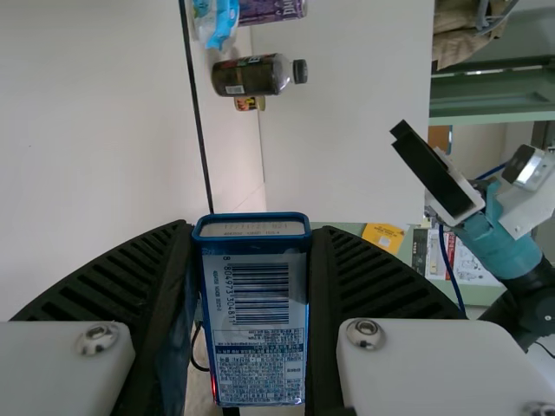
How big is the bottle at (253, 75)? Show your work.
True size ≈ 16.8 cm
Opposite edges: (211, 78), (307, 72)
Apparent size = √((307 − 211)² + (78 − 72)²) = 96 px
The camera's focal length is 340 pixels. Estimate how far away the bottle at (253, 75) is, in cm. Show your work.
Distance = focal length × true size ÷ apparent size = 340 × 16.8 ÷ 96 = 59.5 cm
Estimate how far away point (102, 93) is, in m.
0.36
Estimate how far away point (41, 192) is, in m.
0.30
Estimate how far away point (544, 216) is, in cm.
34.1
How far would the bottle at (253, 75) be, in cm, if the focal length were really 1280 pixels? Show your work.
Distance = focal length × true size ÷ apparent size = 1280 × 16.8 ÷ 96 = 224.0 cm
